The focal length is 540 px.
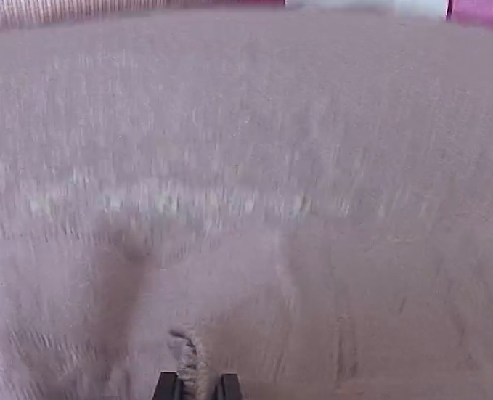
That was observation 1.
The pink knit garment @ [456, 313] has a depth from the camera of 22 centimeters.
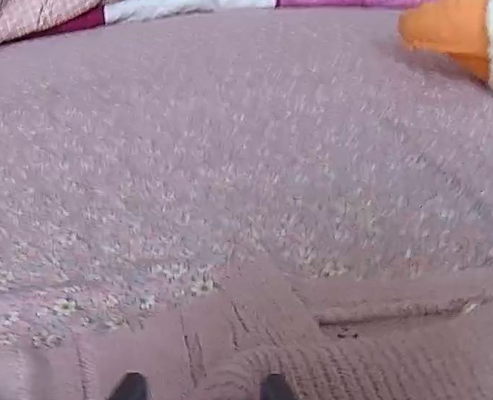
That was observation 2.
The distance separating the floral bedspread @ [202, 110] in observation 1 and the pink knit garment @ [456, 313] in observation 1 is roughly 26 centimeters.
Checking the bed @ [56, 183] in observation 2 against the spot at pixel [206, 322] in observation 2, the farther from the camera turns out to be the bed @ [56, 183] in observation 2.
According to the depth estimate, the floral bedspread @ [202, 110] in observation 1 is 42 centimeters from the camera.
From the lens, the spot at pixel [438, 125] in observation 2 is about 44 centimeters away.
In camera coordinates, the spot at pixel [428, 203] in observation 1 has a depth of 30 centimeters.
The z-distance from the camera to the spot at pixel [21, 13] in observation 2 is 76 centimeters.
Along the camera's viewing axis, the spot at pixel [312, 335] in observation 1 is 21 centimeters out.
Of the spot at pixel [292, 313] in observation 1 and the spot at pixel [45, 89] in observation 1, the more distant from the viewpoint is the spot at pixel [45, 89] in observation 1.
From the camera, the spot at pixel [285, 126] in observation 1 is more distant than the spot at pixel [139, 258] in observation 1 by 15 centimeters.
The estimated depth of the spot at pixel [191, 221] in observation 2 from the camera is 33 centimeters.
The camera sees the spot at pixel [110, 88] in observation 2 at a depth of 54 centimeters.
